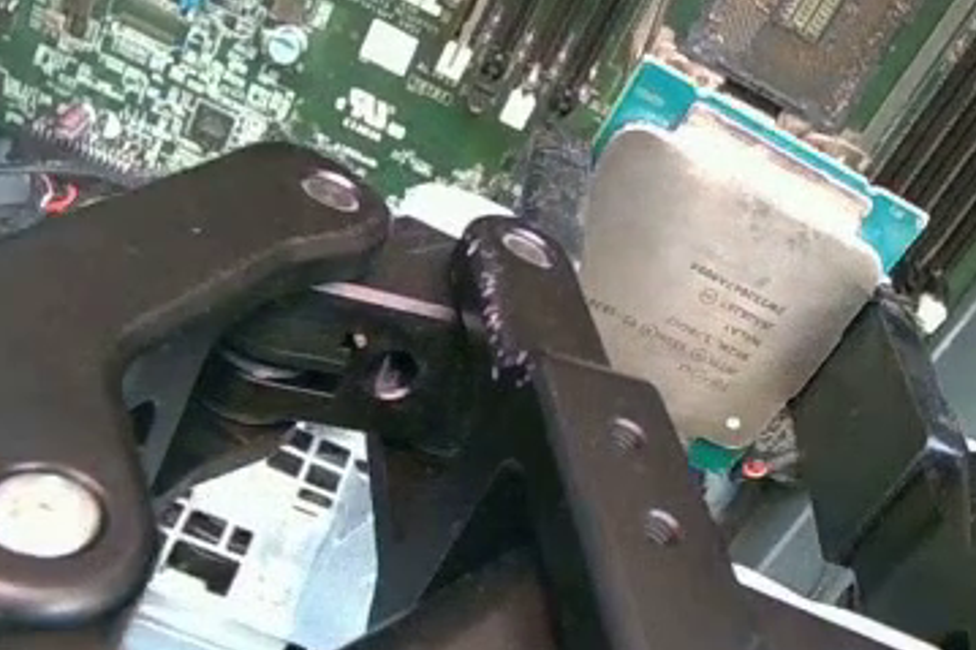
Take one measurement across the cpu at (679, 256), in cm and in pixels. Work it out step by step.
Actual size ≈ 4.0 cm
Edges: (589, 201), (833, 350)
Apparent size = sqrt((833 - 589)^2 + (350 - 201)^2) = 286 px
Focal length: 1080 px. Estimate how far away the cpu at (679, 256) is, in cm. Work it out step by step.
Depth = focal length * actual size / apparent size = 1080 * 4.0 / 286 = 15.1 cm
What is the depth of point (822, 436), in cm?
14.6
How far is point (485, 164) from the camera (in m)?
0.314
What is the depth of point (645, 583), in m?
0.072
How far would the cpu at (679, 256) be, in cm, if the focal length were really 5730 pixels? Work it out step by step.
Depth = focal length * actual size / apparent size = 5730 * 4.0 / 286 = 80.1 cm
